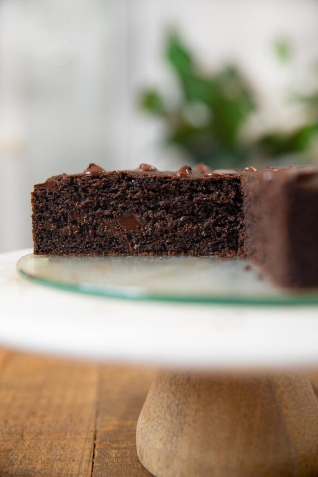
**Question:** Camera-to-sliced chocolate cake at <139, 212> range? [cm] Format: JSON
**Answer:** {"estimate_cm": 40.6}

